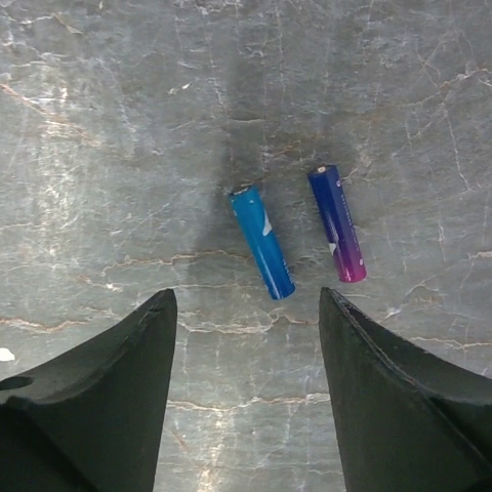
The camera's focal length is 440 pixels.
- What's the distance from my viewpoint to the purple-ended battery?
- 0.155 metres
- By how much, and which way, is the purple-ended battery off to the side of the gripper?
- Right 0.032 metres
